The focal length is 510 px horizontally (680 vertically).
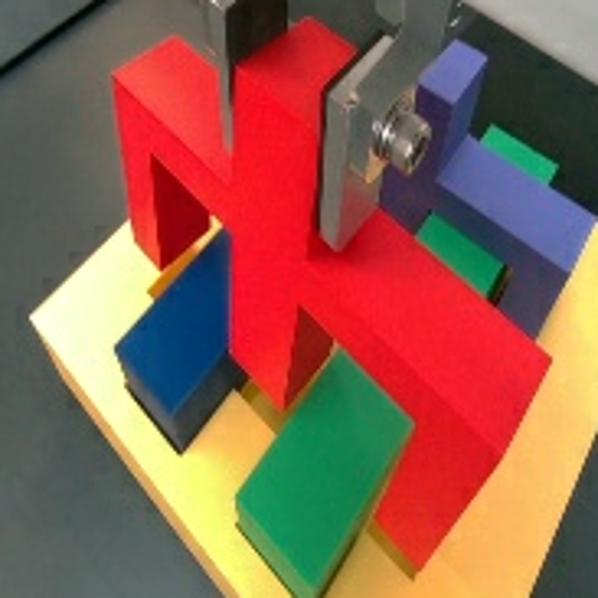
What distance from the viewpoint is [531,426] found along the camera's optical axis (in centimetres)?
23.1

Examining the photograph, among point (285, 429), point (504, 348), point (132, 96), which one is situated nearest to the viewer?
point (504, 348)

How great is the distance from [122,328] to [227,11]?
0.154 metres

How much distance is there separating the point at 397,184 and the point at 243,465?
0.127 m

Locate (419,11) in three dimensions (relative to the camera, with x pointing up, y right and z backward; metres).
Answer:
(0.044, 0.025, -0.105)

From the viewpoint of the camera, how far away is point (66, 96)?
0.400 meters

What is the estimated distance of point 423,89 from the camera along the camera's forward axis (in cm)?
21.8

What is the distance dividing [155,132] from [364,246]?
0.081m

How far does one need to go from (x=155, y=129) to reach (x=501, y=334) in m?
0.123

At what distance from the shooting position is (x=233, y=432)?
22.5 cm

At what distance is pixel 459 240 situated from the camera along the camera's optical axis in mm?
241

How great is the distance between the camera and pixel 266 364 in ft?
0.632

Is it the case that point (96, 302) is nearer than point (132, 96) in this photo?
No

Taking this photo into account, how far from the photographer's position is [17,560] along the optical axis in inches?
9.81

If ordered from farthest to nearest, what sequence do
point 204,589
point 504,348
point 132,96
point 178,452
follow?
1. point 204,589
2. point 178,452
3. point 132,96
4. point 504,348

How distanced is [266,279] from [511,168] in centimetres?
13.6

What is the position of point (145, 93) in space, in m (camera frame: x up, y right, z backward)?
(0.055, -0.055, -0.177)

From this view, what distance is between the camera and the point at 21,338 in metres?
0.303

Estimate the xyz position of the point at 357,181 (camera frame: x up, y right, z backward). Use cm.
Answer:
(2.3, 1.5, -13.1)

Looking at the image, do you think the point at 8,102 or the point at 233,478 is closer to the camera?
the point at 233,478

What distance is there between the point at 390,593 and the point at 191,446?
0.092 meters

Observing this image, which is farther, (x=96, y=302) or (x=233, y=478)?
(x=96, y=302)

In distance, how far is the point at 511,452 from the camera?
22.5 cm
